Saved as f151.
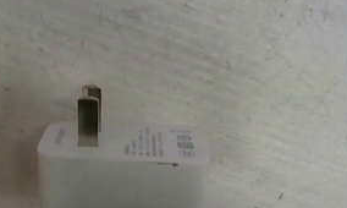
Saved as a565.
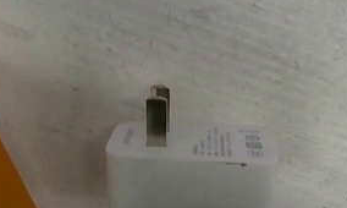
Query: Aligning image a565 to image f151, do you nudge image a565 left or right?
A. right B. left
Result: B
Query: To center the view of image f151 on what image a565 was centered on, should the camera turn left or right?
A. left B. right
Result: A
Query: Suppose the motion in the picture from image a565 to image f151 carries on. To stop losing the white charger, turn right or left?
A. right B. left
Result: B
